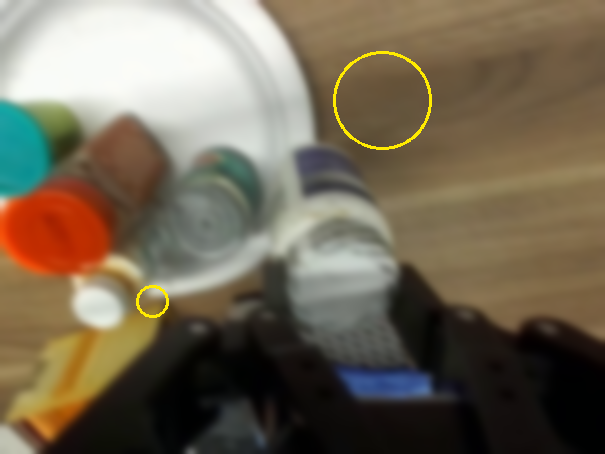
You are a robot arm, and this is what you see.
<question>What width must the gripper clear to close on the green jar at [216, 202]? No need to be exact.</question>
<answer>44 mm</answer>
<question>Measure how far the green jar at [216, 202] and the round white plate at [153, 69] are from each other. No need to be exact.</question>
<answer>94 mm</answer>
